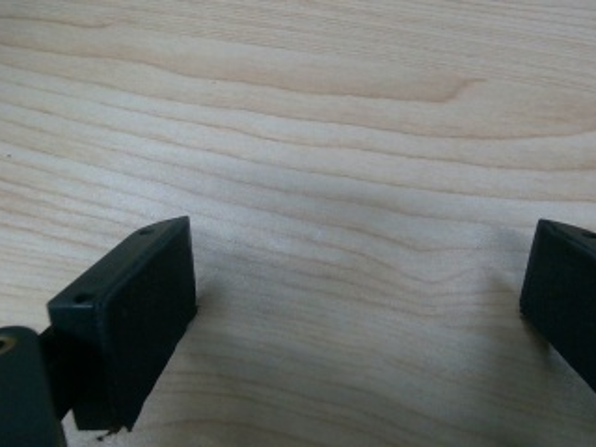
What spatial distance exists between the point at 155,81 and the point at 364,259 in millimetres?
93

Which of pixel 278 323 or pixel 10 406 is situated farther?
pixel 278 323

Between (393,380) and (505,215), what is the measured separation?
0.055 meters

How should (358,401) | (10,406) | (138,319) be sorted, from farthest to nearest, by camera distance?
1. (358,401)
2. (138,319)
3. (10,406)

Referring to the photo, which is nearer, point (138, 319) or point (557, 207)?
point (138, 319)

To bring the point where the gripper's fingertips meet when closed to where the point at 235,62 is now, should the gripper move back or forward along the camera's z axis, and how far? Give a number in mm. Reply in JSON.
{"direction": "forward", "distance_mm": 29}

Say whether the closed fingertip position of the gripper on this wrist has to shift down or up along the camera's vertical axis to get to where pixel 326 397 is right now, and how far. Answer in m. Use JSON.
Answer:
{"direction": "down", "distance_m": 0.033}

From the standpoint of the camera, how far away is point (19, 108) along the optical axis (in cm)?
13.6

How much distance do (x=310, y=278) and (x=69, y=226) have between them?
0.068 meters

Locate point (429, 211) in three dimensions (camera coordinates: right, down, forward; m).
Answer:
(0.037, -0.003, 0.111)

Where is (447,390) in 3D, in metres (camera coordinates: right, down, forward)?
(0.034, 0.038, 0.090)

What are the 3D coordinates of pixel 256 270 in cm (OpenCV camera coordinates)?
(-1.1, 1.2, 10.6)

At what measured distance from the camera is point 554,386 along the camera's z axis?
89 millimetres

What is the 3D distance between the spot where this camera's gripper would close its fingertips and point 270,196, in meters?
0.026

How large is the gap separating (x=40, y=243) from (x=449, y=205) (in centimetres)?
11.3

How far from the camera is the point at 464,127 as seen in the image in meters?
0.124

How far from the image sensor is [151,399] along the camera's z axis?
0.304 ft

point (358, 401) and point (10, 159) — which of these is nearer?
point (358, 401)

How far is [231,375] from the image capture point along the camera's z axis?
3.71 inches

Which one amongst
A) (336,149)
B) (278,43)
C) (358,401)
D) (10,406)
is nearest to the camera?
(10,406)

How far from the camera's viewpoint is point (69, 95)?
13.7 cm

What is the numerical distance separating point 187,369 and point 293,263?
0.117 feet

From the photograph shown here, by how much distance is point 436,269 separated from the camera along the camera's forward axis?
10.3cm

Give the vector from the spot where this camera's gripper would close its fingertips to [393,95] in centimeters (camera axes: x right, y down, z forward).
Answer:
(1.7, -4.8, 1.9)

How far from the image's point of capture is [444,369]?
0.302ft

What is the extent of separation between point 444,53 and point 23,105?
0.143 metres

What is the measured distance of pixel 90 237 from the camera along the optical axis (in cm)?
11.2
